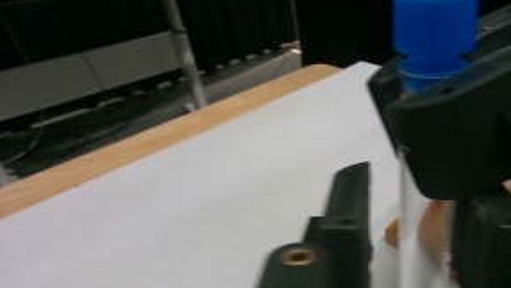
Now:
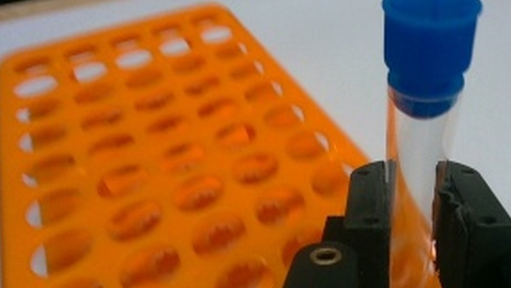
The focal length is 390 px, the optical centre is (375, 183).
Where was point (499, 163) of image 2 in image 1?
out of view
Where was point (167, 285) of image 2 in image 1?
out of view
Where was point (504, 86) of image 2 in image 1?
out of view
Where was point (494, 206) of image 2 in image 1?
on the gripper
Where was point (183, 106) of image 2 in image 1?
out of view
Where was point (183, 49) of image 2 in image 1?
out of view
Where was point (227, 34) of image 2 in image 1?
out of view
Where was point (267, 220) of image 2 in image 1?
out of view
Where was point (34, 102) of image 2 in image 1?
out of view
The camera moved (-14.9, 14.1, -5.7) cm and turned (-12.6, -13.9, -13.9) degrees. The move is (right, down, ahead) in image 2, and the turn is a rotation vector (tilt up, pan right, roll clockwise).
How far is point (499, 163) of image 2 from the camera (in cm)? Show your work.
In image 1: out of view, so can't triangulate
Depth ≈ 22.0 cm
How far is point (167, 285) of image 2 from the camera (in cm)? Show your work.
In image 1: out of view, so can't triangulate
Depth ≈ 12.0 cm
